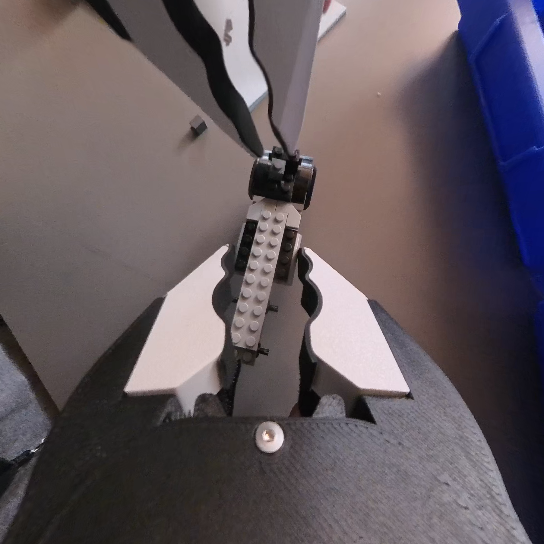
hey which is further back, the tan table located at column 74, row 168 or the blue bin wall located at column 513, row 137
The tan table
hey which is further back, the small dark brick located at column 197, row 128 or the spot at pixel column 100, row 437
The small dark brick located at column 197, row 128
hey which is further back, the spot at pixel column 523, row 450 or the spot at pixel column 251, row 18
The spot at pixel column 523, row 450
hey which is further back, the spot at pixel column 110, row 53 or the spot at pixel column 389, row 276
The spot at pixel column 110, row 53
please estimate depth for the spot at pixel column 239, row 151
18.8 cm
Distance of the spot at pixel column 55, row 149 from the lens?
20.2 cm
